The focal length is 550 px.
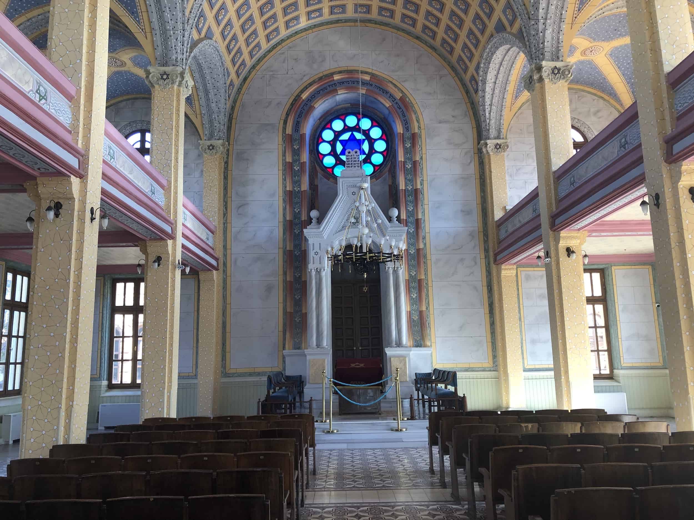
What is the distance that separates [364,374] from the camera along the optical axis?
14.7 meters

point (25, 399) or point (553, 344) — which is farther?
point (553, 344)

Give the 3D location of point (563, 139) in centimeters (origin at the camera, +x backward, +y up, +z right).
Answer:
(-1113, 246, 441)

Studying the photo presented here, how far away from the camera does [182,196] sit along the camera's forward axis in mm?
11586

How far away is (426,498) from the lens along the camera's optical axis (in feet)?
21.4

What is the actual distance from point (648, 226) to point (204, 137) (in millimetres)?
11638

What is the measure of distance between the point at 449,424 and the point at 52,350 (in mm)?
5039

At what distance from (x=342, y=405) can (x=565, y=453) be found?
10.3 m

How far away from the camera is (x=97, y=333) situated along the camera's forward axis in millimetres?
15922

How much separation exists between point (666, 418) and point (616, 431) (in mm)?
10346

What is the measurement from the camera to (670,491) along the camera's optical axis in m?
3.26

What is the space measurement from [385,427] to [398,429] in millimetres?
599

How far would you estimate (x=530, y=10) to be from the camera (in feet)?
36.9

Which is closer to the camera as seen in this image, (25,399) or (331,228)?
(25,399)

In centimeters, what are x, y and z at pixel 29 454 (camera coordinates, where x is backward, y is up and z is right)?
(-636, -227, -370)

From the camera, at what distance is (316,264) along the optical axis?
49.8ft

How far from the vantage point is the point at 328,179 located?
17281 mm

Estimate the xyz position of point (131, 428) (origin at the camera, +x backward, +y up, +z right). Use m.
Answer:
(-7.17, -2.21, -2.83)

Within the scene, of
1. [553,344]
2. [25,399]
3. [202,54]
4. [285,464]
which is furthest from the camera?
[202,54]

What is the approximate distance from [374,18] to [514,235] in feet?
27.2

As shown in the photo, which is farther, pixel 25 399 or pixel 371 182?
pixel 371 182

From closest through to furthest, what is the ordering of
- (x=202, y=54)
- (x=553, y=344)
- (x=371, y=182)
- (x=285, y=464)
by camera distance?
(x=285, y=464) < (x=553, y=344) < (x=202, y=54) < (x=371, y=182)

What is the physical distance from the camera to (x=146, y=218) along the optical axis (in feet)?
31.3
